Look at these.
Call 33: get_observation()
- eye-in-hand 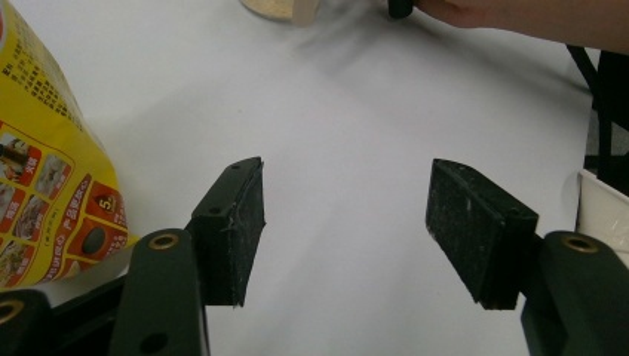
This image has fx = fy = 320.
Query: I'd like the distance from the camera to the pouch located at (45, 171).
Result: Roughly 119 millimeters
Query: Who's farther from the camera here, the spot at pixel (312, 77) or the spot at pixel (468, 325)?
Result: The spot at pixel (312, 77)
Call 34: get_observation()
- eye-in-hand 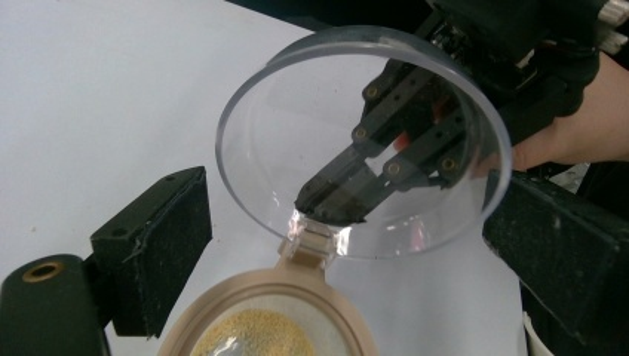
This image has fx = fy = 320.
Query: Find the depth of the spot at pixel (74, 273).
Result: Roughly 59 millimeters
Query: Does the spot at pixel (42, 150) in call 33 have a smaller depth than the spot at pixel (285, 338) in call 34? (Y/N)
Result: Y
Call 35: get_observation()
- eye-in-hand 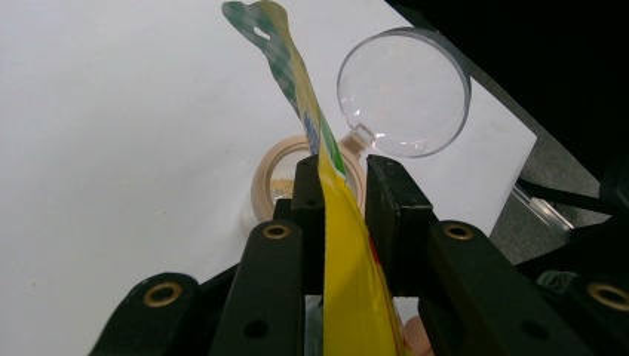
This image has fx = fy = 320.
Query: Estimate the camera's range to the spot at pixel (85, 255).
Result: Roughly 239 millimeters
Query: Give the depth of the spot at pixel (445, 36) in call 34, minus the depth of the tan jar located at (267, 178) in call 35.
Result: -59 millimeters
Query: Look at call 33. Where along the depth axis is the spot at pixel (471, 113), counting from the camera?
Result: Roughly 289 millimeters
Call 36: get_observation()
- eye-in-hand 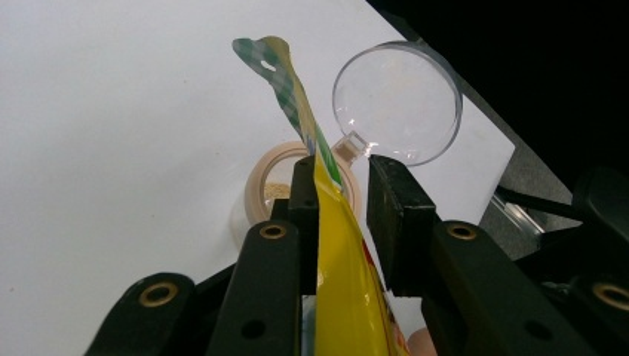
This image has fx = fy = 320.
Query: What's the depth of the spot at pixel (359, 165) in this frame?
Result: Roughly 349 millimeters
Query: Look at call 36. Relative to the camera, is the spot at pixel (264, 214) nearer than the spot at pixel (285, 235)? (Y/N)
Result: N
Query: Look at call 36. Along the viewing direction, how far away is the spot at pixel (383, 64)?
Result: Roughly 184 millimeters
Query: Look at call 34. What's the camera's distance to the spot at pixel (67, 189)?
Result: Roughly 213 millimeters
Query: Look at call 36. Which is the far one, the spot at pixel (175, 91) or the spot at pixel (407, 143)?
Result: The spot at pixel (175, 91)
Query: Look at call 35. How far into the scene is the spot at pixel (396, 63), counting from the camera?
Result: Roughly 182 millimeters
